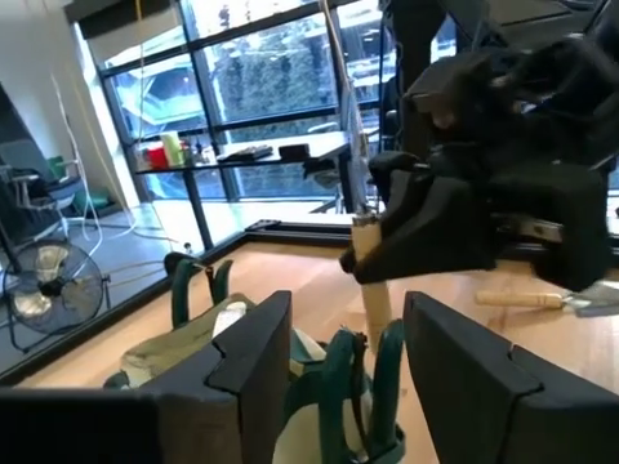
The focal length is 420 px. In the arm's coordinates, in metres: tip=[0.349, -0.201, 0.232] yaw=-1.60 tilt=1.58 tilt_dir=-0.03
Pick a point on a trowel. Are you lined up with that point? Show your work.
Trowel: pixel (375, 290)
Where the gripper would land if lowered straight down: below the picture
Gap right in the picture ≈ 0.023 m
Gap up in the picture ≈ 0.134 m
Picture right, in the arm's axes = (cos(yaw), sin(yaw)) = (cos(-1.60), sin(-1.60)) = (-0.029, -1.000)
Picture up, in the arm's axes = (-sin(yaw), cos(yaw)) = (1.000, -0.029)
Move = gap right × picture right + gap up × picture up = 0.023 × (-0.029, -1.000) + 0.134 × (1.000, -0.029) = (0.133, -0.027) m
Target = tip + move = (0.349, -0.201) + (0.133, -0.027) = (0.482, -0.228) m
Length of the move = √(0.133² + (-0.027)²) = 0.136 m
Lined up (within 0.02 m)? 0.136 ≥ 0.02, so no
